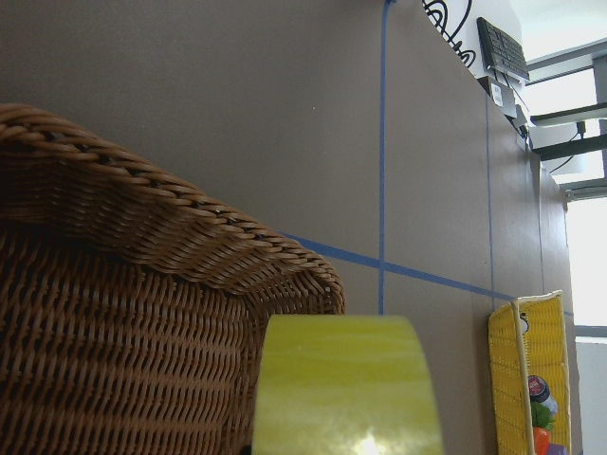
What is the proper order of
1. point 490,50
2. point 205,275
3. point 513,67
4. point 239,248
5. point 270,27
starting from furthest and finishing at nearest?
point 513,67
point 490,50
point 270,27
point 205,275
point 239,248

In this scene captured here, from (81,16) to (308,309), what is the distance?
23.2cm

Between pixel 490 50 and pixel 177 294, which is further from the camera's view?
pixel 490 50

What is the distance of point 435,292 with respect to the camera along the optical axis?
0.599 metres

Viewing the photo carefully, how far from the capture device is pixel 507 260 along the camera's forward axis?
87.8 centimetres

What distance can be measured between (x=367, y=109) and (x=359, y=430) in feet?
1.421

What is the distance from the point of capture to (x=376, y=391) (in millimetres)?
131

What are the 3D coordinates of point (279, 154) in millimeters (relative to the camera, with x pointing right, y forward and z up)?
(-21, 379, 64)

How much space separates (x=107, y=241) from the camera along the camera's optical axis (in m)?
0.237

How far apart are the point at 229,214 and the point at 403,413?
0.150m

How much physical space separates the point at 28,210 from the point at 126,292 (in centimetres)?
6.9

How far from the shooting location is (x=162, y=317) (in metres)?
0.267

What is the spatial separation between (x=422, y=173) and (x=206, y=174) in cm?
37.1

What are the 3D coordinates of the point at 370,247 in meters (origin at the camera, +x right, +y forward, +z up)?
(0.073, 0.480, -0.020)

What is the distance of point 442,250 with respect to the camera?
630 mm

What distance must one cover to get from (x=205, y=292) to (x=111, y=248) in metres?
0.071

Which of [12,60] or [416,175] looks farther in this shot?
[416,175]

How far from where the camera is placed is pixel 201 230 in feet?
0.793

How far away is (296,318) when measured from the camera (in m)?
0.175

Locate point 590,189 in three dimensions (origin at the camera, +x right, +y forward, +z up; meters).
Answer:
(0.948, 1.449, 0.133)

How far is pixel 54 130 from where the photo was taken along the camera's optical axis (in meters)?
0.179

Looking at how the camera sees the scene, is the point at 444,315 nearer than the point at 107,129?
No

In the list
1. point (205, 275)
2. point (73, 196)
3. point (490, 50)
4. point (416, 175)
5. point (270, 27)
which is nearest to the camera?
point (73, 196)
